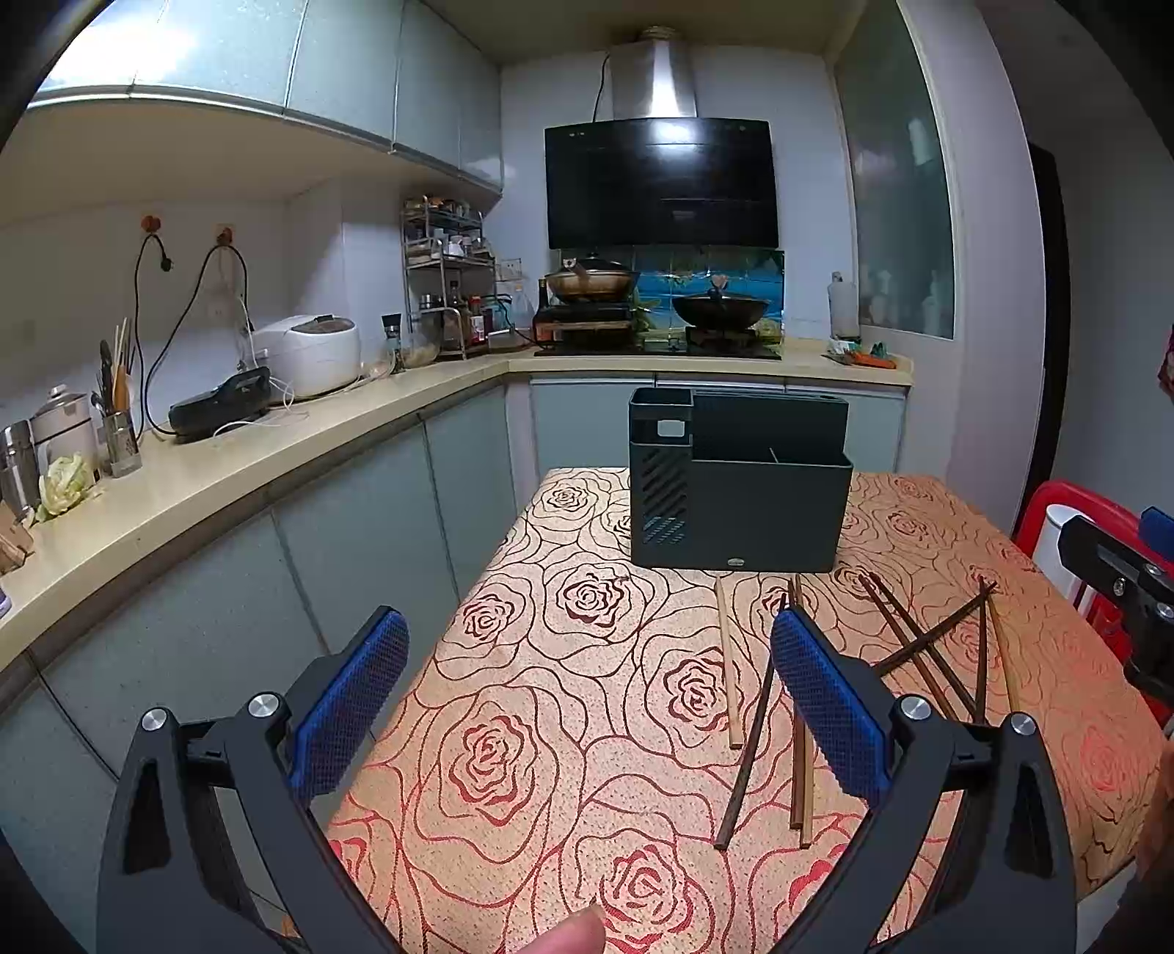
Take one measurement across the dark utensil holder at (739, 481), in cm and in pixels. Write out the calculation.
Physical size ≈ 16.7 cm
Edges: (736, 569), (742, 394)
Apparent size = √((742 − 736)² + (569 − 394)²) = 175 px
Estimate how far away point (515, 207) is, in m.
1.586
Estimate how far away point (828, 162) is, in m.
1.230
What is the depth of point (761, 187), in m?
1.261
